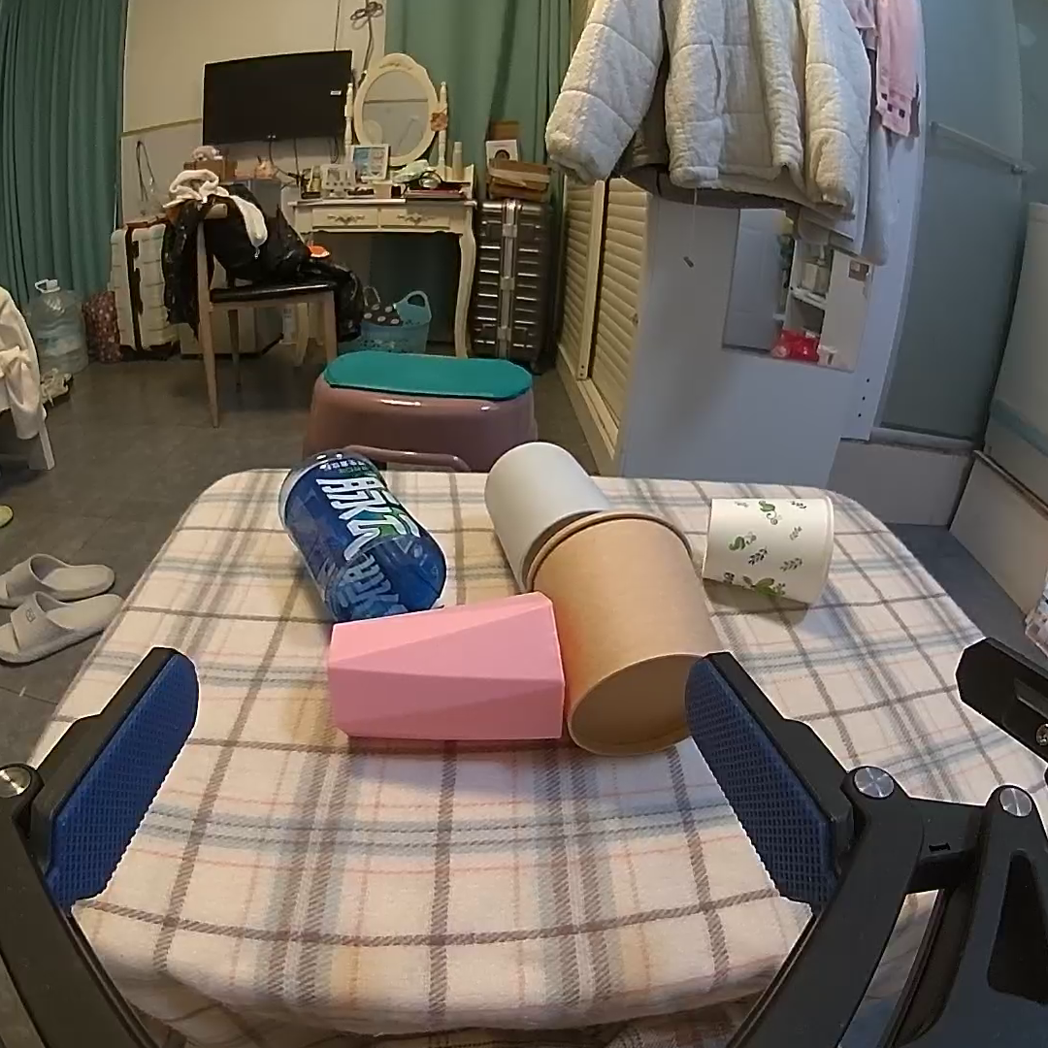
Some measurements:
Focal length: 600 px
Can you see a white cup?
yes
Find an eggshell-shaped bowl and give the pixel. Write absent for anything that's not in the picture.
absent
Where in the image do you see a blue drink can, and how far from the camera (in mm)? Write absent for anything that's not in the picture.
(366, 540), 291 mm
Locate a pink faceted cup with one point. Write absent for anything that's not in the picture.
(448, 681)
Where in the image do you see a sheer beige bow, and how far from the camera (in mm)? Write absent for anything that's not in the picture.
absent
